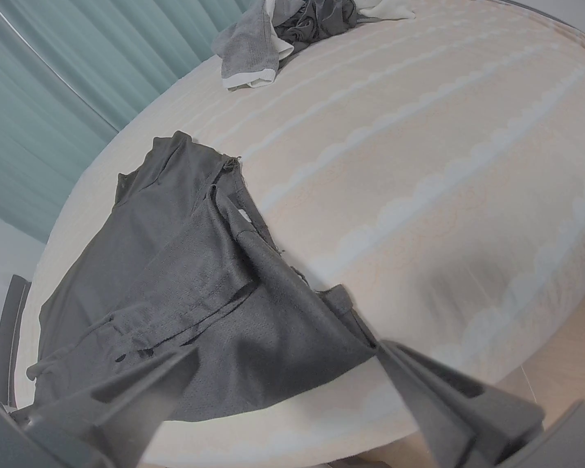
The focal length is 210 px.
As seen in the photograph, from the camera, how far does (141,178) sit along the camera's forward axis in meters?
0.30

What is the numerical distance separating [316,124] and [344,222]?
0.386 ft

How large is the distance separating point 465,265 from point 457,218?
0.03m

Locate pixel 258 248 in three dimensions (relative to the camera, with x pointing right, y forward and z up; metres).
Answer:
(-0.019, 0.117, -0.008)

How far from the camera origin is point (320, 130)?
0.611ft

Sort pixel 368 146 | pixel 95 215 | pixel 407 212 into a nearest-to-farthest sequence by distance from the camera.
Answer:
pixel 407 212, pixel 368 146, pixel 95 215

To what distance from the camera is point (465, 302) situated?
0.08 m

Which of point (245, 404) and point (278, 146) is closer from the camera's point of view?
point (245, 404)

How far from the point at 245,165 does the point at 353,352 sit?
18.3 centimetres

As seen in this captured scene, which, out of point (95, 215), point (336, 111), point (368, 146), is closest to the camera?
point (368, 146)

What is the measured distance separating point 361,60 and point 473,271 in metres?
0.30

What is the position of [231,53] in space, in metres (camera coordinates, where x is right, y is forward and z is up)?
(-0.105, 0.306, 0.328)

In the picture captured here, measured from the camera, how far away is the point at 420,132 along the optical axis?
14.1 centimetres

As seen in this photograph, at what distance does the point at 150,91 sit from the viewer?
43.63 inches

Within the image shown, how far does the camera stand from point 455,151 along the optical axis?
12.2 centimetres

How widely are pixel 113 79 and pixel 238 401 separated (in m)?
1.80

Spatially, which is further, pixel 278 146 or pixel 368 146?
pixel 278 146

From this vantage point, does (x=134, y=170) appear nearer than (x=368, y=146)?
No

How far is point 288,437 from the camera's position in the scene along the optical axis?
82 millimetres

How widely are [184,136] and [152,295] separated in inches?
9.62

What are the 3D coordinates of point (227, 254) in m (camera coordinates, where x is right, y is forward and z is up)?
(-0.039, 0.124, -0.012)

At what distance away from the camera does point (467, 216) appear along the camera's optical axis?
100 millimetres

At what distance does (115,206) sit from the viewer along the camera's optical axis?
0.29m
